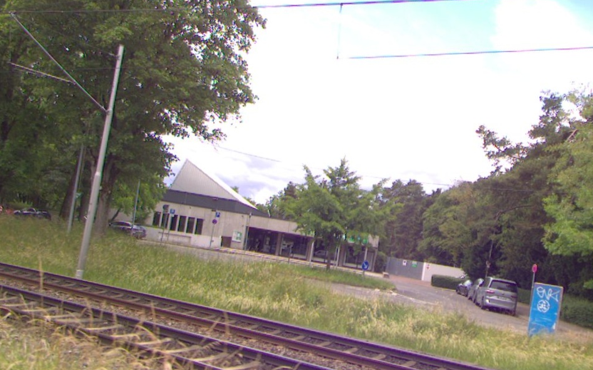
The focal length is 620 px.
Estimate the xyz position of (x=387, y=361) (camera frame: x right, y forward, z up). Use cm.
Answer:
(172, 1137, -322)

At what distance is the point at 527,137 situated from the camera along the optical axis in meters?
41.1

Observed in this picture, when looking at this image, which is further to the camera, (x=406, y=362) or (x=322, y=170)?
(x=322, y=170)

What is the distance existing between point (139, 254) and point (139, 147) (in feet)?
16.8

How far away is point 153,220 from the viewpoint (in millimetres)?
78277

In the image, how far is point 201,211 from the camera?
76.3 meters

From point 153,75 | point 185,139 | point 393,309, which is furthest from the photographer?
point 185,139

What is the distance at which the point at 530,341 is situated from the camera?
618 inches

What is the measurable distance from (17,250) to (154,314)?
16081 millimetres

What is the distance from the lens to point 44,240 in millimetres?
28117

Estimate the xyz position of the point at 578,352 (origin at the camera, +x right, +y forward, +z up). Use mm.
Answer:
(6637, 13556, -3780)

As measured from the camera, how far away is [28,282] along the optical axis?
1663 centimetres

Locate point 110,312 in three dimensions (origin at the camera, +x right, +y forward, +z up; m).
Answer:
(-3.48, 12.13, -2.34)

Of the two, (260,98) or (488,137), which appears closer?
(260,98)

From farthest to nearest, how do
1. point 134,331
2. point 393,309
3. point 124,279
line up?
point 124,279
point 393,309
point 134,331

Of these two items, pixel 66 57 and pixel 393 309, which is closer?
pixel 393 309

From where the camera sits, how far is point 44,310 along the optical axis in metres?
12.5

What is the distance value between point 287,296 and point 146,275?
563 cm

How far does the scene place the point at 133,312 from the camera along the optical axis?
523 inches

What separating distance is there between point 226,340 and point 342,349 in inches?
101

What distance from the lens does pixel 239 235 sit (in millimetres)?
74375

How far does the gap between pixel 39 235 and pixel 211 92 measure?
1037cm

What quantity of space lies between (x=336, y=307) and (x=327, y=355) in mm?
7124
